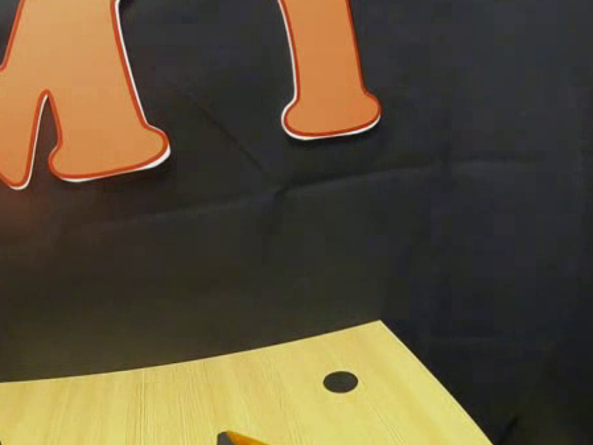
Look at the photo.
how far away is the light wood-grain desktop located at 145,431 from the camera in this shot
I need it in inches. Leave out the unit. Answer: 18.8
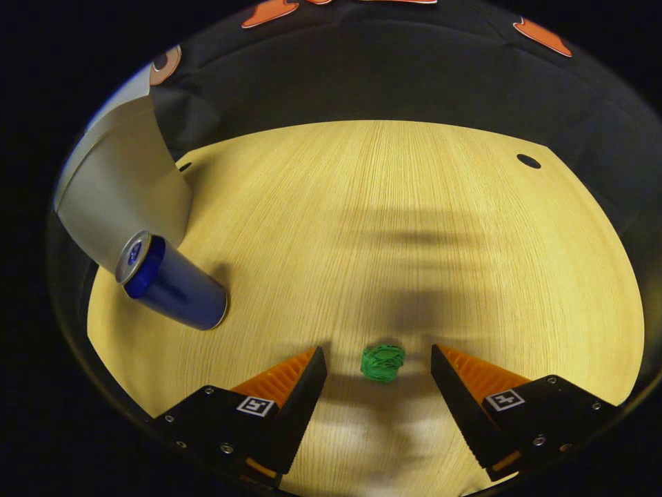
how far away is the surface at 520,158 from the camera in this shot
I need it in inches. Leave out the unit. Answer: 10.2
